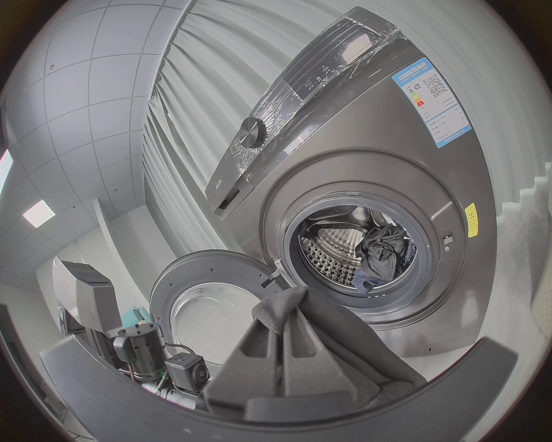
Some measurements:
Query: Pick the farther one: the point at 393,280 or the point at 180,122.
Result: point at 180,122
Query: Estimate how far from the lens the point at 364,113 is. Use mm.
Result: 157
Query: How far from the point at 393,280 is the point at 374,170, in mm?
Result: 308
